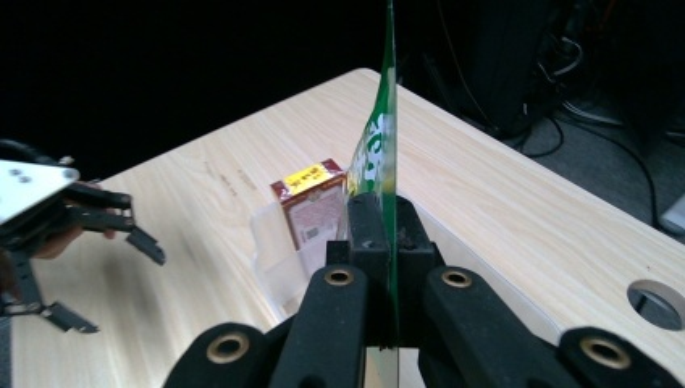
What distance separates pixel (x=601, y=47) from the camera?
I'd estimate 136.3 centimetres.

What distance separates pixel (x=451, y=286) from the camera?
I'd estimate 6.7 centimetres.

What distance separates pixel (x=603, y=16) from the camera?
I'd estimate 134.6 centimetres.

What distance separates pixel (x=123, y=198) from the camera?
I'd estimate 31.9 centimetres.

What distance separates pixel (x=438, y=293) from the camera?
I'd estimate 6.5 centimetres.

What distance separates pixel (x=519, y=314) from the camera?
I'd estimate 24.9 centimetres.

